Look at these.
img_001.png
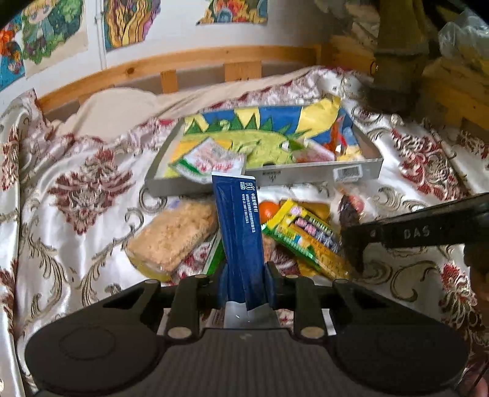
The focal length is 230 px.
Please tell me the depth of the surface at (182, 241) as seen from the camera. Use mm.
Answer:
Depth: 221 millimetres.
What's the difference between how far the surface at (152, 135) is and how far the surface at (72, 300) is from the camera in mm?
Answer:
Roughly 280 millimetres farther from the camera.
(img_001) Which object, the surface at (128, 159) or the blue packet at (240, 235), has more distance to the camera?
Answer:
The surface at (128, 159) is deeper.
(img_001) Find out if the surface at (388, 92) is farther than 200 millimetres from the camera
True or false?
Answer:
true
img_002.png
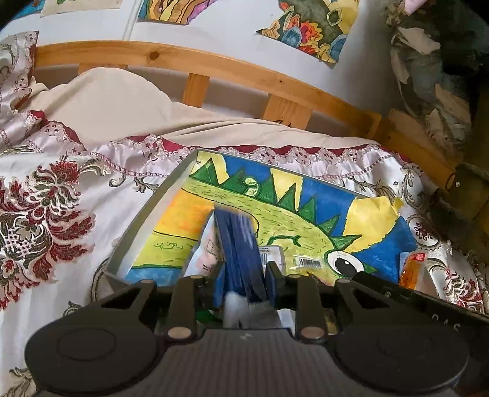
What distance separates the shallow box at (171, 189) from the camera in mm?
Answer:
Somewhere near 271 millimetres.
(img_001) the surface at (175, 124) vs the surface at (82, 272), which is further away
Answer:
My answer is the surface at (175, 124).
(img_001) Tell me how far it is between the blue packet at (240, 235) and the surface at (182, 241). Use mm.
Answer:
roughly 82 millimetres
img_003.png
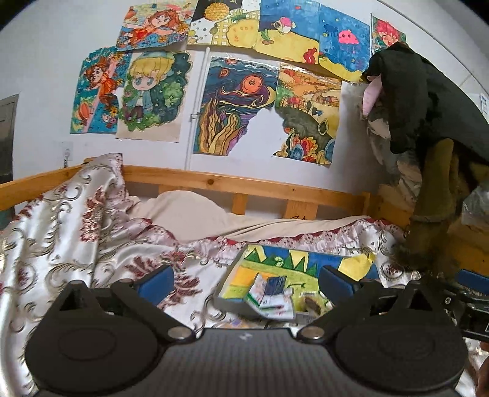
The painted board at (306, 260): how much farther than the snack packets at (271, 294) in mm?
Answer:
Roughly 186 millimetres farther from the camera.
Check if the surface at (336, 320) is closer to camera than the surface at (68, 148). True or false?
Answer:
true
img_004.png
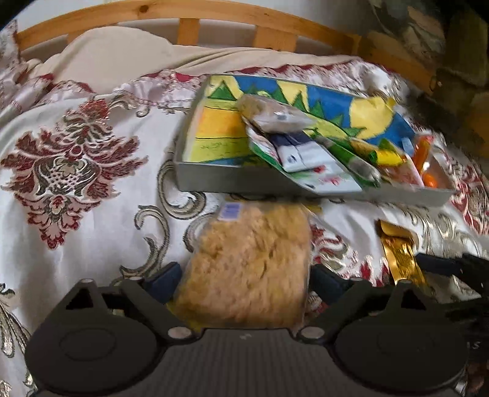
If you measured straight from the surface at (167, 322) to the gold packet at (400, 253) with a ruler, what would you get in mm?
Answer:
Estimated: 210 millimetres.
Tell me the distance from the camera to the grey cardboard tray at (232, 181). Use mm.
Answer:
196 millimetres from the camera.
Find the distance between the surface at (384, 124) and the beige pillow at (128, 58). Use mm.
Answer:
That's roughly 478 millimetres.
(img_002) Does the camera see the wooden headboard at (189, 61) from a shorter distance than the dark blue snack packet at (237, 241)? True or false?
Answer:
false
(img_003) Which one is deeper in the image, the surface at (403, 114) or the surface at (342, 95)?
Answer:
It would be the surface at (342, 95).
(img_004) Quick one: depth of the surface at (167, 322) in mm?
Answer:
64 millimetres, roughly.
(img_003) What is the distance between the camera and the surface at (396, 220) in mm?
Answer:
That's 666 millimetres.
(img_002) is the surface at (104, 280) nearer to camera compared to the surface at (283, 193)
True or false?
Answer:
true
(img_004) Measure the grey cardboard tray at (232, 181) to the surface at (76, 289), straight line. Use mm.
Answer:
Around 150 millimetres.
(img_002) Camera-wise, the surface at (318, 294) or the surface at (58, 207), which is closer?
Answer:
the surface at (318, 294)
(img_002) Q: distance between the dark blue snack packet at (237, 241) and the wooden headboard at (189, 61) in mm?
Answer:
Somewhere around 409 millimetres.
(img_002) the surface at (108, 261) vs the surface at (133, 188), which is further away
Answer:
The surface at (133, 188), it's more distant.
